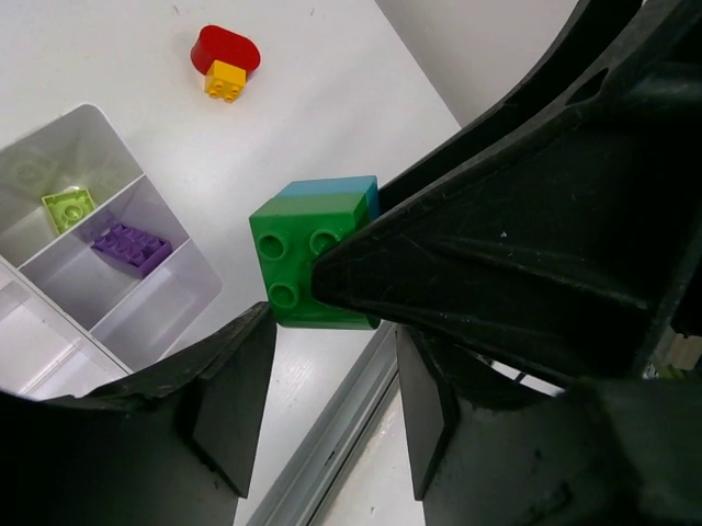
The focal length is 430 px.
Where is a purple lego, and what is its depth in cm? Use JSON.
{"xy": [139, 251], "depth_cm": 33.2}
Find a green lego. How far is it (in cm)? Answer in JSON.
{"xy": [67, 207], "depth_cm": 32.8}
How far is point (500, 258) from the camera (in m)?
0.098
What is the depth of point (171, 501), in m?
0.070
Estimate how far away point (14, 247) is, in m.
0.322
